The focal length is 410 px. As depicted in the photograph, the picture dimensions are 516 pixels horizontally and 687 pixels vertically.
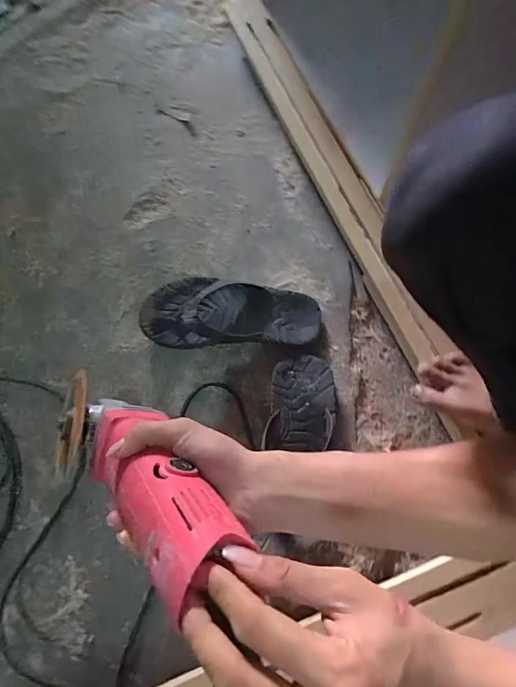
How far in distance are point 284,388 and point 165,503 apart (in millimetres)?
340

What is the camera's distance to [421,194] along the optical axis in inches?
9.23

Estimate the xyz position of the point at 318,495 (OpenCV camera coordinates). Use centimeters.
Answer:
(4.1, 10.4, 28.0)

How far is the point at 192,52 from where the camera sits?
803 mm

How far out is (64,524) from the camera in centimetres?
56.4

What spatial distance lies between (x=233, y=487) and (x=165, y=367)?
0.359 meters

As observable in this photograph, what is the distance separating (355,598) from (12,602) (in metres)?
0.541

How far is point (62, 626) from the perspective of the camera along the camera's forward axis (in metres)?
0.525

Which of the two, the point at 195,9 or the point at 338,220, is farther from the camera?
the point at 195,9

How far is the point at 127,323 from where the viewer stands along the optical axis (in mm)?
643

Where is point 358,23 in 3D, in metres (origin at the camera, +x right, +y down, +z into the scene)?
(0.228, -0.725, 0.928)

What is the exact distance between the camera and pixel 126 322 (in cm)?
64.4

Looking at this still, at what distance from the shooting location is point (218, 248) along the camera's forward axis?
0.675 metres

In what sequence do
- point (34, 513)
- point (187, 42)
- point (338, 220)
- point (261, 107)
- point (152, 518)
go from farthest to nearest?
point (187, 42)
point (261, 107)
point (338, 220)
point (34, 513)
point (152, 518)

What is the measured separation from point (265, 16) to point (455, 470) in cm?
86.3

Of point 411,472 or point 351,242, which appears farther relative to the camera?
point 351,242

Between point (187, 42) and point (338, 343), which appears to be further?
point (187, 42)

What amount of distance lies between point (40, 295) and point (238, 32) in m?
0.617

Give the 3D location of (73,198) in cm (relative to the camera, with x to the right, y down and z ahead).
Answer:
(-31.9, -25.0, 71.0)

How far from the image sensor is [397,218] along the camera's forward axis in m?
0.250

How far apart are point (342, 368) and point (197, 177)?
0.412 meters

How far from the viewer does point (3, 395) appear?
612 millimetres

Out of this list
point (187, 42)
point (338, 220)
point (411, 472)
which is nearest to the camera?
point (411, 472)
